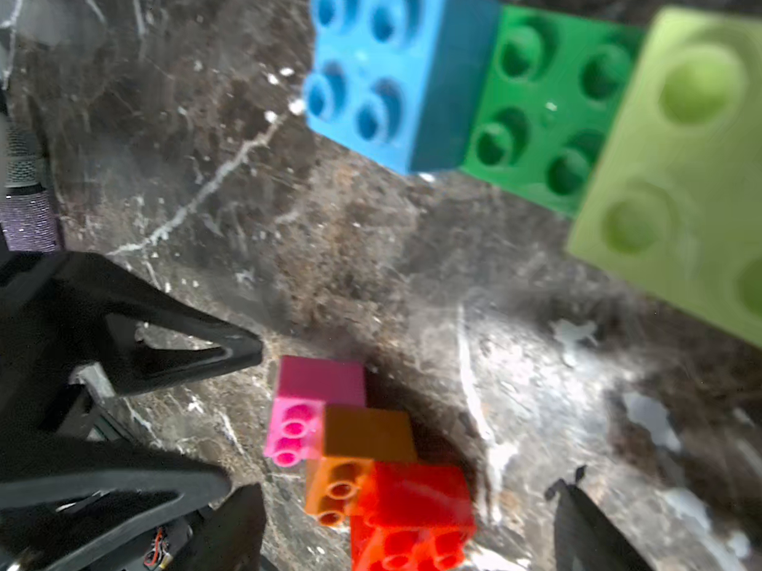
- From the tips of the fingers, how far forward along the approach axis is the blue brick at [403, 23] in cm?
- 1.7 cm.
- How much approach distance remains between the fingertips and the pink brick at [317, 382] in cm?
- 5.5 cm.
- Left/right offset of the pink brick at [317, 382] with respect to the end effector in cm?
- 3.3 cm left.
- Give me the in-plane correction for aiming the gripper at the blue brick at [403, 23]. Report lengths in cm.
- 0.1 cm left, 9.1 cm up.
